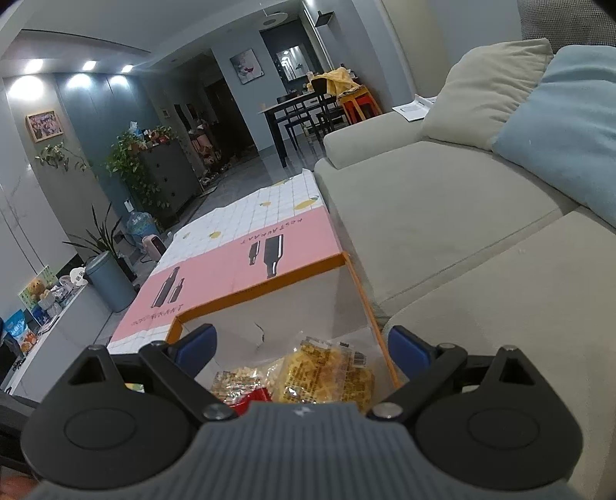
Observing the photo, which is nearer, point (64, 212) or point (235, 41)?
point (64, 212)

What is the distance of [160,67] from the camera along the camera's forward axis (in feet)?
11.895

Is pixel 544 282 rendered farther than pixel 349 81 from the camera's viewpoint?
No

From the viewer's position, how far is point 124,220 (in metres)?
2.567

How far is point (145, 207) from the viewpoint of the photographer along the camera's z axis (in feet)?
9.551

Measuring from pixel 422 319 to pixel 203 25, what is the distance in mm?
4773

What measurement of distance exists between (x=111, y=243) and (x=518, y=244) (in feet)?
8.349

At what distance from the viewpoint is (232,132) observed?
16.813 ft

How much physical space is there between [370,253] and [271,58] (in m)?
4.970

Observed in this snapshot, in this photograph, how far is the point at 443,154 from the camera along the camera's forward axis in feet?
2.316

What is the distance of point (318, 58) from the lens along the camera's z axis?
4062 mm

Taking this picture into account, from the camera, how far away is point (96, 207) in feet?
7.113

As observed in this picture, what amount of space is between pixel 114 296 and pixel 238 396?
188.6 cm

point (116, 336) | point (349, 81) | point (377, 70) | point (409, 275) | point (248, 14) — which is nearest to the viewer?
point (409, 275)

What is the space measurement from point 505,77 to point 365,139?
1.945 feet

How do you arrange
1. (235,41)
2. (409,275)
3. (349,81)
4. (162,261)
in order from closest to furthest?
1. (409,275)
2. (162,261)
3. (349,81)
4. (235,41)

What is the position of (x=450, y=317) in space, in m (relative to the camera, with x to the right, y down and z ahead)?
(0.177, 0.070, 0.310)

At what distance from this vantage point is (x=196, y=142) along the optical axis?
15.399 ft

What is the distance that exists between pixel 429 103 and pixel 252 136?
14.115 feet

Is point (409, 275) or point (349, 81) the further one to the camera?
point (349, 81)

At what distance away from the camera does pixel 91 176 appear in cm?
217.2

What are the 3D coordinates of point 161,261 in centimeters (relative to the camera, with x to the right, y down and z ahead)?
(-47.9, 0.8, 90.0)

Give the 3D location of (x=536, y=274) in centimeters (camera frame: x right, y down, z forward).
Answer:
(30.1, 1.9, 28.4)
